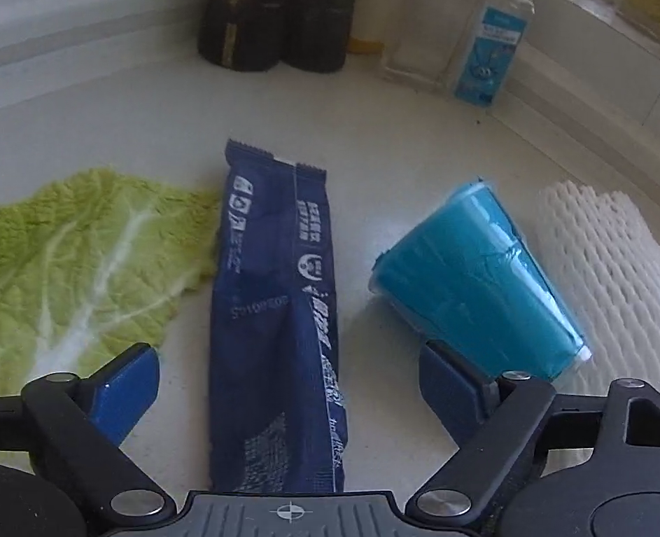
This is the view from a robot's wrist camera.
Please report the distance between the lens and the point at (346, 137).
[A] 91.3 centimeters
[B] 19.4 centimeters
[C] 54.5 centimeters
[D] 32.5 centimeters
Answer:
[D]
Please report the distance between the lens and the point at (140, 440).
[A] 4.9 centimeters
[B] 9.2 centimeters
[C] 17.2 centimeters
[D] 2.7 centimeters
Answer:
[C]
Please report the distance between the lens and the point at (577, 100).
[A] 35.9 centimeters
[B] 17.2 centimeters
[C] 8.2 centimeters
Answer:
[A]
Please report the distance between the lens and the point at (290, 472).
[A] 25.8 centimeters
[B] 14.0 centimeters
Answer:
[B]
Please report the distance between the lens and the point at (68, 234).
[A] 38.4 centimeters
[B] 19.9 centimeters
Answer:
[B]
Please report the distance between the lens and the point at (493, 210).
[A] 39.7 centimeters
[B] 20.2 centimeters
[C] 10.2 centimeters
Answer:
[B]
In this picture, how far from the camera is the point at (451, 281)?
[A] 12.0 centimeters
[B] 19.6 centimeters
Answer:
[B]
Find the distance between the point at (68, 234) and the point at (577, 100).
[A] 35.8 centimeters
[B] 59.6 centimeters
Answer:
[A]
